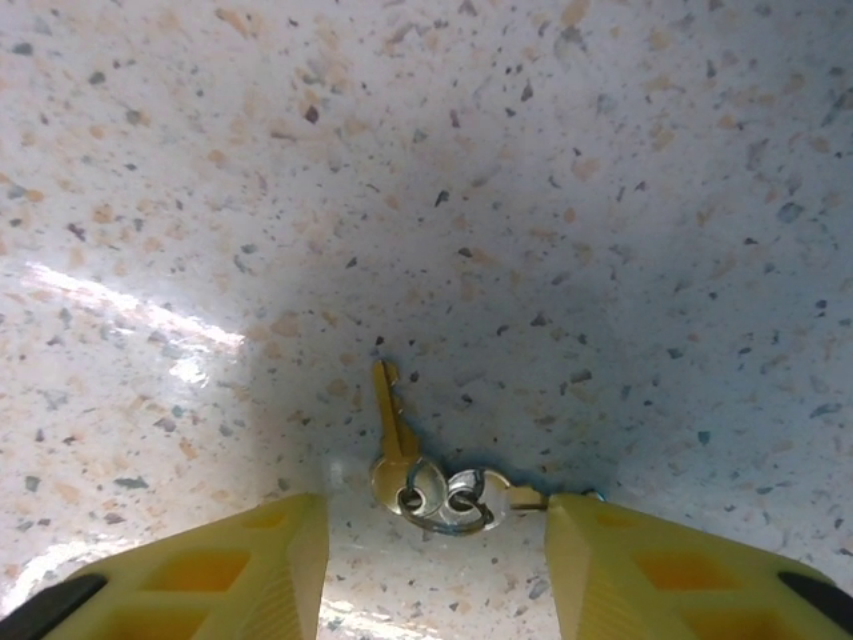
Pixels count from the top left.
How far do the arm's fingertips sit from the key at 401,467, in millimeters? 11 mm
